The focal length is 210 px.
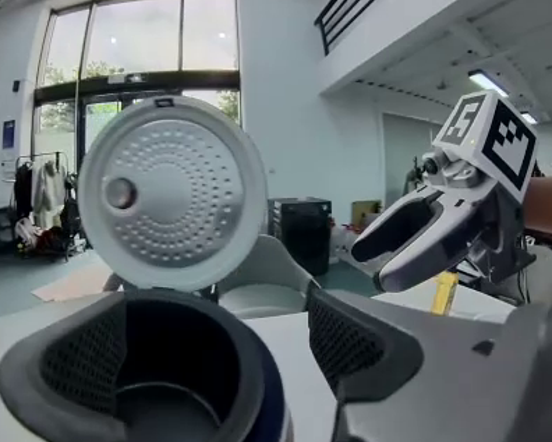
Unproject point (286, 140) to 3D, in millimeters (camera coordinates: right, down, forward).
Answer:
(200, -1287, 3285)

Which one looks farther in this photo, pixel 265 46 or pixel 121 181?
pixel 265 46

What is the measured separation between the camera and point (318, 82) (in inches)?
127.81

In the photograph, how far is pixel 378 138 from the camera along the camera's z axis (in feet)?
12.36

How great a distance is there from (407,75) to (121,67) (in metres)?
4.94

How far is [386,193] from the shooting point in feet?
13.24

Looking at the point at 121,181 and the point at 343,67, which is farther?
the point at 343,67

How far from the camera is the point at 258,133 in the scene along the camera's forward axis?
314.1 centimetres

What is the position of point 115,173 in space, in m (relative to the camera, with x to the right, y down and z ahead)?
(-0.229, -0.064, 0.242)

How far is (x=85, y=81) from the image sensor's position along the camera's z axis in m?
2.19

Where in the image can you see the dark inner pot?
(154, 409)

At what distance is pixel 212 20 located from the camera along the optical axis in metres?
2.75

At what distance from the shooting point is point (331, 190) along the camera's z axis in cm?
366.0

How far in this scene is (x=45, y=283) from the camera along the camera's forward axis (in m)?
1.58

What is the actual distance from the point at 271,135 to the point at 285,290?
2625mm

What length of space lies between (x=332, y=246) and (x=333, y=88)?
98.05 inches

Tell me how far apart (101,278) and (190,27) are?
14.402 feet
